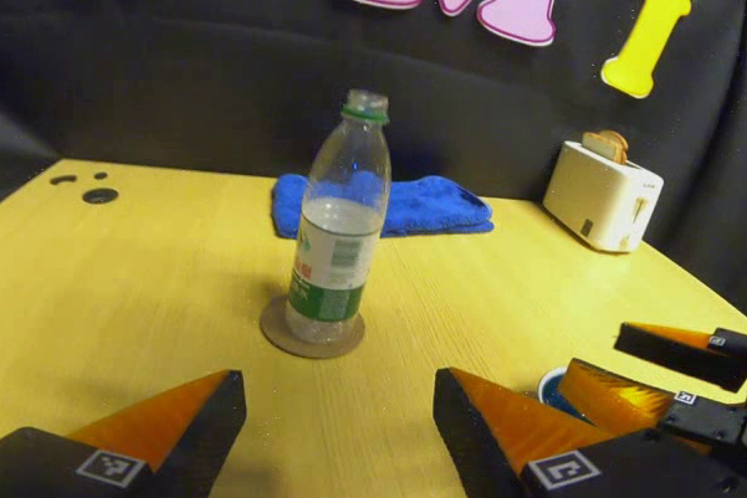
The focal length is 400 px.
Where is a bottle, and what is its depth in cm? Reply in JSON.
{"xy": [339, 215], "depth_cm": 27.5}
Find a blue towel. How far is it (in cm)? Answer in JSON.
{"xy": [434, 205], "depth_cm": 59.6}
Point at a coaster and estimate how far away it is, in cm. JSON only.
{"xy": [274, 317], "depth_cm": 35.5}
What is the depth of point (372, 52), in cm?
52.9
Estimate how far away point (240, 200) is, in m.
0.557
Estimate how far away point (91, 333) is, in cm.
28.5
